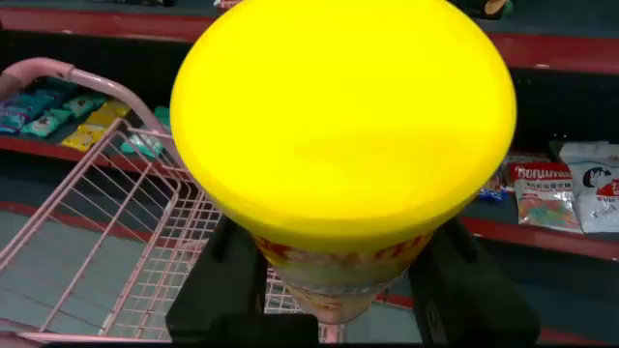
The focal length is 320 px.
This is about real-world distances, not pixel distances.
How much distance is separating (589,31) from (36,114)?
1.48 meters

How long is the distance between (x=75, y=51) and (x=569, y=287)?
177.8 centimetres

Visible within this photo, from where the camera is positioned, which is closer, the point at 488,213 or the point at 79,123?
the point at 488,213

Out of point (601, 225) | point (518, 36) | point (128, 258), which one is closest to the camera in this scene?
point (518, 36)

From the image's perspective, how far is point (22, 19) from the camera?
63.6 centimetres

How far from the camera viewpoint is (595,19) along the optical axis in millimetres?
432

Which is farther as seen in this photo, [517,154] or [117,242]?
[117,242]

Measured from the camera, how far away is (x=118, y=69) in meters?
1.02

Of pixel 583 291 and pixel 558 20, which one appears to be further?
pixel 583 291

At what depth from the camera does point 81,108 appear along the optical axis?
1076mm

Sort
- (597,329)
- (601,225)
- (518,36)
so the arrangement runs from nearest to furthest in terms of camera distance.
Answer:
1. (518,36)
2. (601,225)
3. (597,329)

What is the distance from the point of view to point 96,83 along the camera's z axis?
0.55 m

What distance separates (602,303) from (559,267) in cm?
13.3

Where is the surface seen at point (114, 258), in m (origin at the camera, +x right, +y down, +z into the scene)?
(-0.814, 0.317, 1.297)

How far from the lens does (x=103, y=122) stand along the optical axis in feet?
3.33

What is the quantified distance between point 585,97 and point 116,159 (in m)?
1.27

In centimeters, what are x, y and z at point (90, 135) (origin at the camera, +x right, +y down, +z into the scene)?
(-70.1, -14.9, 99.0)

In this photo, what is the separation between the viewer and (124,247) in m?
1.32

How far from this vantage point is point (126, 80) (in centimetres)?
104.6

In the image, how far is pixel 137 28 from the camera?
1.836 feet

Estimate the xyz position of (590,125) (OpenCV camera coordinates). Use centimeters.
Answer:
(72.0, -14.8, 79.9)

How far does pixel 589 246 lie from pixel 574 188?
0.13 m

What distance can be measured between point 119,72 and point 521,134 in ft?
4.10
